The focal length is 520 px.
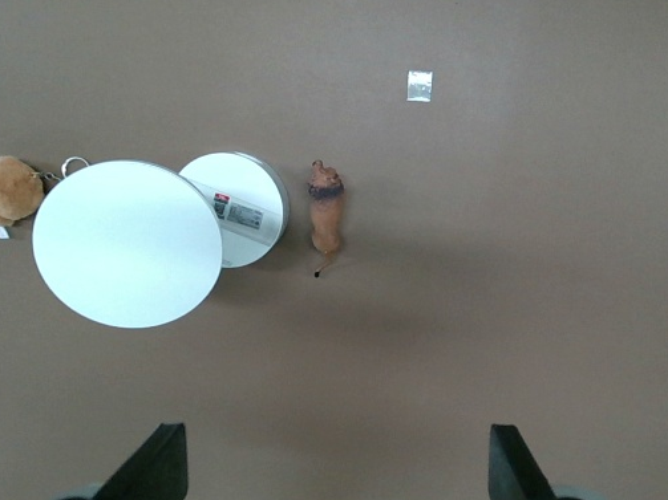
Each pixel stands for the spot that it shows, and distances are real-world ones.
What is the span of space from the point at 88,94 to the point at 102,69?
31mm

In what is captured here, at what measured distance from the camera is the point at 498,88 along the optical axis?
20.19 inches

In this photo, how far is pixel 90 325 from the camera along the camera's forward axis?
1.985ft

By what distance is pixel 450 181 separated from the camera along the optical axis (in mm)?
538

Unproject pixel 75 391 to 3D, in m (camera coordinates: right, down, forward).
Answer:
(-0.302, 0.166, 0.625)

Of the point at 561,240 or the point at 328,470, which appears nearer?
the point at 561,240

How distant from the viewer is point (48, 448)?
0.65m

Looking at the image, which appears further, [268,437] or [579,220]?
[268,437]

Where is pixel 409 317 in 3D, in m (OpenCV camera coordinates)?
(0.085, 0.076, 0.574)

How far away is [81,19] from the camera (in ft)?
1.74

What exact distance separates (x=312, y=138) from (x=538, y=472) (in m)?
0.46

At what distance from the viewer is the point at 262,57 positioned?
525mm

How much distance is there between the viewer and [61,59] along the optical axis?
1.776ft

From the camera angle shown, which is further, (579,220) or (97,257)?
(579,220)

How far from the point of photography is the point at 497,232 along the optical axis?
54.6 cm

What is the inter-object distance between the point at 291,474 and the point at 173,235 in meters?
0.40

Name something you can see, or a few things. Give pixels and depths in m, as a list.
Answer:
- lion statue (326, 211): 0.503 m
- small pale scrap (420, 85): 0.518 m

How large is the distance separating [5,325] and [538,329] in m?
0.60
